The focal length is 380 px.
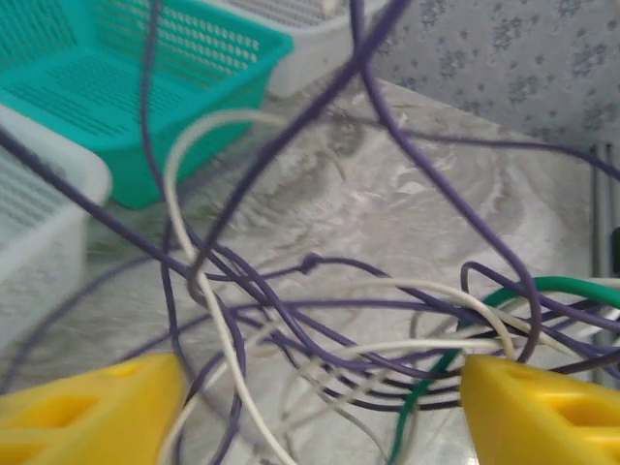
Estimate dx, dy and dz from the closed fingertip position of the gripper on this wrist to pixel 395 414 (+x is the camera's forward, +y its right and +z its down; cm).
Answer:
(17.2, 5.5, 9.2)

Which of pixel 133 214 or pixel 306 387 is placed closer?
pixel 306 387

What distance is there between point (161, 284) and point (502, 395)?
0.933 ft

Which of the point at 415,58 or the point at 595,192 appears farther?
the point at 415,58

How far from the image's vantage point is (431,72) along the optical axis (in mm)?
632

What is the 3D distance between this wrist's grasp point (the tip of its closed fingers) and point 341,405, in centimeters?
19.0

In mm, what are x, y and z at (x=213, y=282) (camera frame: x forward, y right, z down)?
(315, -84, 41)

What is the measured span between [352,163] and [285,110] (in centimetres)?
12.7

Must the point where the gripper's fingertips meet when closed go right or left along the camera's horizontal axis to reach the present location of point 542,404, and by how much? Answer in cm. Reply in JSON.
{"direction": "right", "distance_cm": 3.9}

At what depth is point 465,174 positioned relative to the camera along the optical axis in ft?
1.530

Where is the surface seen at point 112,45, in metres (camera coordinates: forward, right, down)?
(0.514, -0.276, -0.257)

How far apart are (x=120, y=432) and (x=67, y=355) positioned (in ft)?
0.793

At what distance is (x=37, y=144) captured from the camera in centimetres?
24.8

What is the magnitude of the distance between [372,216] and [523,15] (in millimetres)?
395

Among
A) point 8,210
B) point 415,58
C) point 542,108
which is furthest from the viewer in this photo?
point 415,58

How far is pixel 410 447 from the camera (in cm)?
24.8

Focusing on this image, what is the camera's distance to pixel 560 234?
41.7 cm

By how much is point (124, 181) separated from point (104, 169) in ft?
0.251

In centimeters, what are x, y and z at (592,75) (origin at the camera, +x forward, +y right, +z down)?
(53.2, 39.3, -22.4)

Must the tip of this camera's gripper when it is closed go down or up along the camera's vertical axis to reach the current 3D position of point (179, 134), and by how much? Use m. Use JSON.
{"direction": "up", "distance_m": 0.114}

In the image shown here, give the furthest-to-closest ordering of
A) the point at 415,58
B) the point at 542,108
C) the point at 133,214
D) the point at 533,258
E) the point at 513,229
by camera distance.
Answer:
1. the point at 415,58
2. the point at 542,108
3. the point at 513,229
4. the point at 533,258
5. the point at 133,214

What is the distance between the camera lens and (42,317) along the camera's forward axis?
0.883ft

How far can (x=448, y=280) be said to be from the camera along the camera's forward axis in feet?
1.155

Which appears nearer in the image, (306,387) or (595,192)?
(306,387)

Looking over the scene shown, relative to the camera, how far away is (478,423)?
0.083 m

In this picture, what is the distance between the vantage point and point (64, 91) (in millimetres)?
456
